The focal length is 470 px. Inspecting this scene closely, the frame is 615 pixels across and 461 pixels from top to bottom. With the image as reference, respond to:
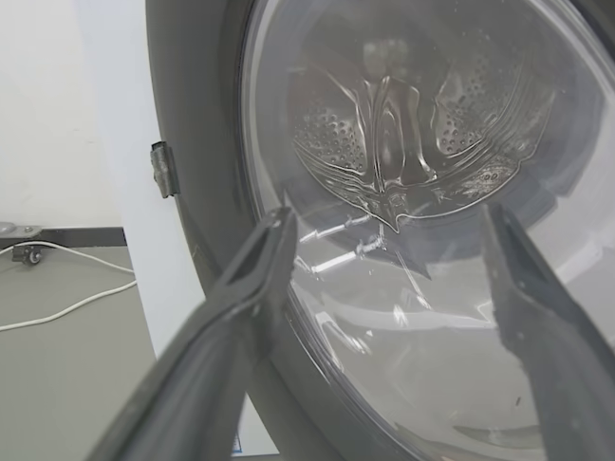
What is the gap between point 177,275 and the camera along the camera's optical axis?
20.50 inches

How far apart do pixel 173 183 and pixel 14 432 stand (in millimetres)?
582

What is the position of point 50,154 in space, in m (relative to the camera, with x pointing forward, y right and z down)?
(1.116, -0.552, -0.169)

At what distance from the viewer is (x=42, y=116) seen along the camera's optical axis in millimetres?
1074

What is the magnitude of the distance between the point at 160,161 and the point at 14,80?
81.1 cm

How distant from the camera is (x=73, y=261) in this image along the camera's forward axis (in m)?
1.182

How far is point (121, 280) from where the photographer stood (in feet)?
3.616

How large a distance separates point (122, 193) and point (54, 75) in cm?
70.5

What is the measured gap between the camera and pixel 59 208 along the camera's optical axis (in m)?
1.183

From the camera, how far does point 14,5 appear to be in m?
0.963

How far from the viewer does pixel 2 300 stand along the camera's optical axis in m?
1.080

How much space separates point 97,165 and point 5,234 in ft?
0.892

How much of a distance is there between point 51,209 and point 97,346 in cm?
41.6

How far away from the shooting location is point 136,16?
0.393m

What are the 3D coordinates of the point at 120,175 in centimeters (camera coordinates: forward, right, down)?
(46.7, -17.1, -5.1)

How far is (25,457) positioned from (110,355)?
0.198 m

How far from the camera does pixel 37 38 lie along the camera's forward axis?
3.249 feet

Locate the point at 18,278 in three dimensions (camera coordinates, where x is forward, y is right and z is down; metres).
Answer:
(1.141, -0.618, 0.101)
